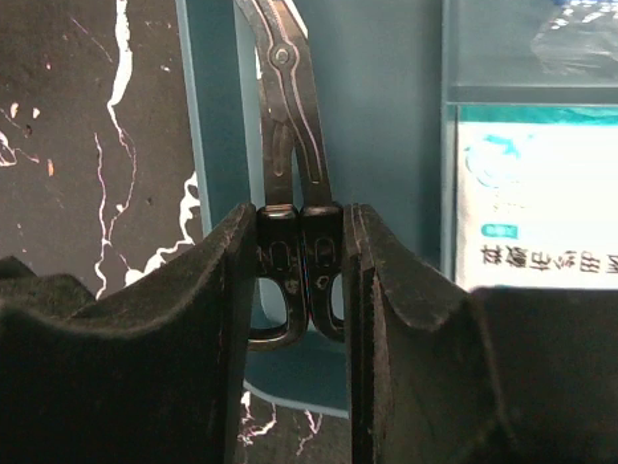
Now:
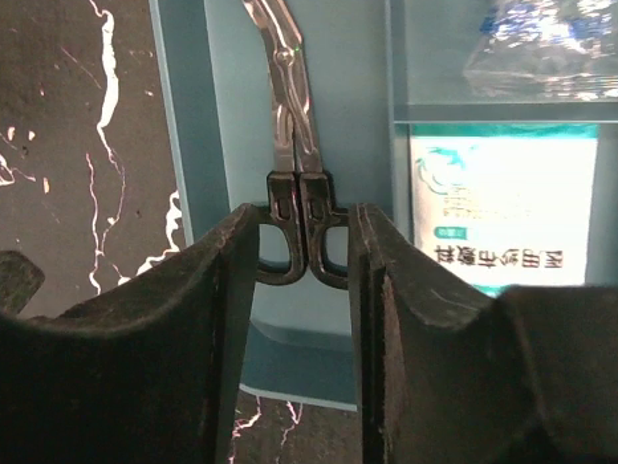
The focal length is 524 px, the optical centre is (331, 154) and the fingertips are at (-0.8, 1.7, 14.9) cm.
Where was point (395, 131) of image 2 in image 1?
[446, 115]
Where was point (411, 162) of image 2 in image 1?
[458, 151]
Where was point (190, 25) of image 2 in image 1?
out of view
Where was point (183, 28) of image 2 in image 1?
[207, 0]
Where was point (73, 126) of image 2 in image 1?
[81, 103]
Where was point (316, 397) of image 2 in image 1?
[336, 407]
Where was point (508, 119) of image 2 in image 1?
[576, 103]
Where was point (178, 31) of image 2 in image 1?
[201, 3]
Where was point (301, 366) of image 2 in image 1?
[322, 376]
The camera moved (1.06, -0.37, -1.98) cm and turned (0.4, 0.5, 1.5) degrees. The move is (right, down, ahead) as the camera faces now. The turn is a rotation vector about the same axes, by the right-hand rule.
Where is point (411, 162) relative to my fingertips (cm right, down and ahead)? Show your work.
In image 1: (458, 151)
Lens distortion: small
With the camera's turn undone = (458, 151) rotated by (-0.4, -0.5, -1.5) degrees = (453, 151)
Disparity in x = 453 − 411 = 42 px
Pixels from centre = 453 − 331 = 122 px
Depth = (focal length × move right − pixels from centre × move ahead) ÷ disparity = (524 × 1.06 − 122 × (-1.98)) ÷ 42 = (555.44 − (-241.56)) ÷ 42 = 797 ÷ 42 = 19.0 cm
Right of the camera = (x − centre x) × depth ÷ focal length = (411 − 331) × 19.0 ÷ 524 = 2.9 cm
Down from the camera = (y − centre y) × depth ÷ focal length = (162 − 154) × 19.0 ÷ 524 = 0.3 cm
Offset = (right, down, depth) − fingertips = (2.9, 0.3, 19.0) − (-0.8, 1.7, 14.9) = (3.7, -1.4, 4.1) cm
If I closed now, would that point be between the fingertips? no
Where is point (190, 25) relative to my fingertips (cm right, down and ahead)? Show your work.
In image 1: out of view, so can't triangulate
Estimated depth ≈ 18.5 cm
Right of the camera = (x − centre x) × depth ÷ focal length = (190 − 331) × 18.5 ÷ 524 = -5.0 cm
Down from the camera = (y − centre y) × depth ÷ focal length = (25 − 154) × 18.5 ÷ 524 = -4.6 cm
Offset = (right, down, depth) − fingertips = (-5.0, -4.6, 18.5) − (-0.8, 1.7, 14.9) = (-4.2, -6.3, 3.6) cm
If I closed now, would that point be between the fingertips? no
